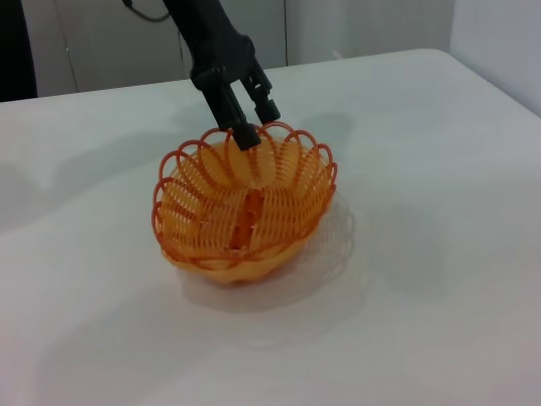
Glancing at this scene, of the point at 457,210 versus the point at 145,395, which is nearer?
the point at 145,395

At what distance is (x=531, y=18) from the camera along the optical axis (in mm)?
668

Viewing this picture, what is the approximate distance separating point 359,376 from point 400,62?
52.8 cm

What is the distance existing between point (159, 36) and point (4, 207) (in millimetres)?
1163

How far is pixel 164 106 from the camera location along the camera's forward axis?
27.46 inches

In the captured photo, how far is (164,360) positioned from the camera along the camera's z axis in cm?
38.9

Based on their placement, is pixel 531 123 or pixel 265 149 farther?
pixel 531 123

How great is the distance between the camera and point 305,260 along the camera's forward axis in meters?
0.469

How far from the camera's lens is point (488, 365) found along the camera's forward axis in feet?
1.260

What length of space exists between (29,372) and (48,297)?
0.222 ft

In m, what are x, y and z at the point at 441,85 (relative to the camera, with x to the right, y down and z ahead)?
(0.206, -0.142, 0.738)

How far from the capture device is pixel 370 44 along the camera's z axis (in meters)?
1.112

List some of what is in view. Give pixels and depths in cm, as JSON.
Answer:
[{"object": "basket", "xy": [243, 208], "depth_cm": 50.9}]

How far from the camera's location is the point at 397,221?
1.668ft

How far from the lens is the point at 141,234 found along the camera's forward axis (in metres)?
0.497

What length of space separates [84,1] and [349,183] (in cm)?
119.5

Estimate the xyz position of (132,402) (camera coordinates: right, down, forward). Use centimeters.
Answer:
(-8.1, 11.7, 36.3)

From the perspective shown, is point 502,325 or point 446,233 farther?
point 446,233
